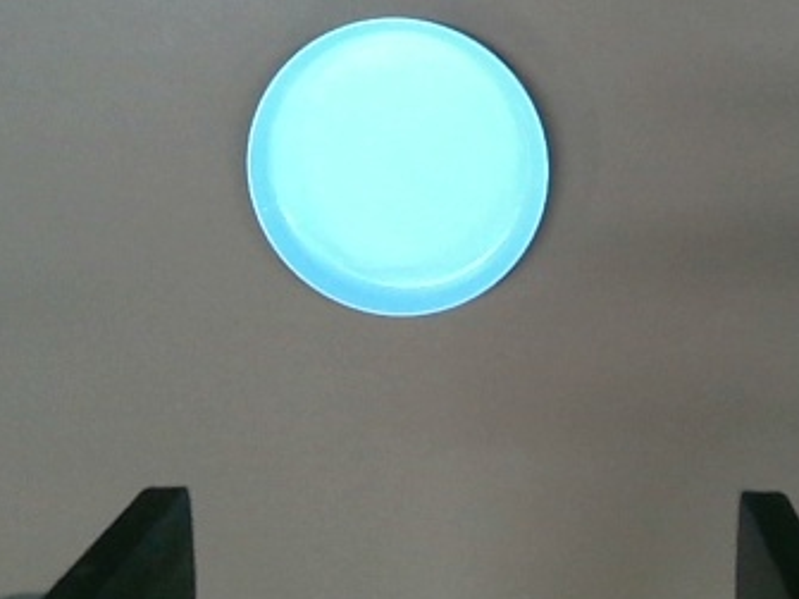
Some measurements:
### Along the gripper's pointing direction, how far is the fingertip plane from the blue plate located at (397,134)? Give it in millimetres. A rough figure will do. Tell me briefly.
Roughly 423 millimetres.

### how far left or right do the fingers have to go to be in line with the blue plate
Give it in millimetres. A rough figure will do. Reply in plain English.
69 millimetres to the left to line up with the blue plate.

